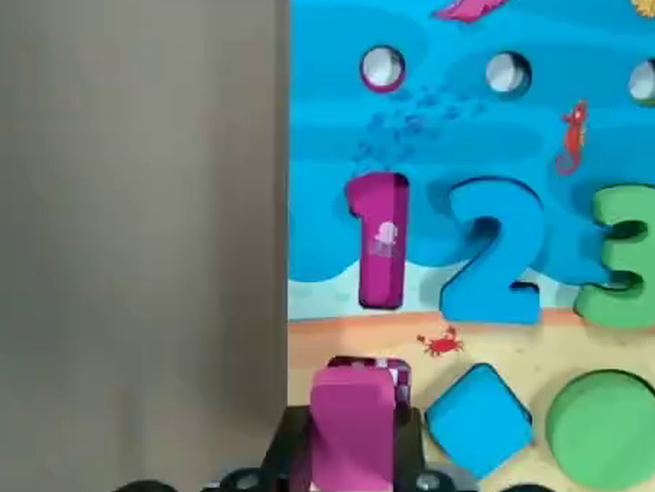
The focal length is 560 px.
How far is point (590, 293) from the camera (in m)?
0.163
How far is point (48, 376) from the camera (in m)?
0.181
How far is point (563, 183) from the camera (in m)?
0.161
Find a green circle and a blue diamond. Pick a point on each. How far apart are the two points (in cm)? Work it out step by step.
Green circle: at (609, 431), depth ~ 16.9 cm
Blue diamond: at (482, 423), depth ~ 17.0 cm
Offset across the image ~ 3.9 cm
Depth offset = 17.0 - 16.9 = 0.1 cm
Total distance = sqrt(offset across the image**2 + depth offset**2) = sqrt(3.9**2 + 0.1**2) = 3.9 cm
